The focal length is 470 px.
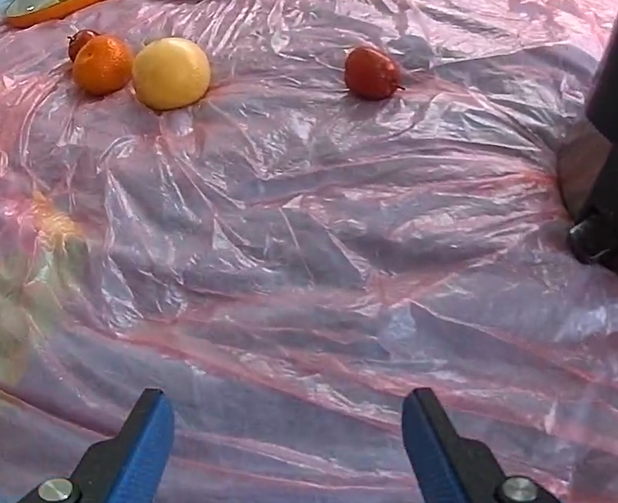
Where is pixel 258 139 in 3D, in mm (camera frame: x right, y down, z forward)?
(-27, -62, 253)

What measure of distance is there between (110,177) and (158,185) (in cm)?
3.2

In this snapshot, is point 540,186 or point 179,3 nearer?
point 540,186

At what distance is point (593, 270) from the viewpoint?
189 millimetres

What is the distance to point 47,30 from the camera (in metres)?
0.36

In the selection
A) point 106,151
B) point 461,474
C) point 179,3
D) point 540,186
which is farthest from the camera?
point 179,3

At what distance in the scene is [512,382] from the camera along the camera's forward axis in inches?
6.44

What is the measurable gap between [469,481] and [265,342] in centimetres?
11.6

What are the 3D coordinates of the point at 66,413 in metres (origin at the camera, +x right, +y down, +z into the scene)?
(-0.098, 0.065, 0.165)

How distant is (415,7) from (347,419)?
295 mm

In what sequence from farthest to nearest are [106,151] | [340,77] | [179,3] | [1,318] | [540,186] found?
[179,3]
[340,77]
[106,151]
[540,186]
[1,318]

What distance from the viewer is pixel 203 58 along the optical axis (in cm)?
27.9

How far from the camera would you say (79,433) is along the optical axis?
160mm

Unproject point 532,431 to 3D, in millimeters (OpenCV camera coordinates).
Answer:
(84, 66, 152)

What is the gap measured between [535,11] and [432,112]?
0.554ft

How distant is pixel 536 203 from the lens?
0.710ft

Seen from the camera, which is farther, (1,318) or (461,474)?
(1,318)

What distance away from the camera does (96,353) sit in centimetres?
18.2

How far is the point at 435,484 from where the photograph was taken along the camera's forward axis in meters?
0.09

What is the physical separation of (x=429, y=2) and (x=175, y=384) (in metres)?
0.33

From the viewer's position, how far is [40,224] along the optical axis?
0.23 meters

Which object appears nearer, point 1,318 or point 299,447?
point 299,447

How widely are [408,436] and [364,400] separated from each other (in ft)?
0.19
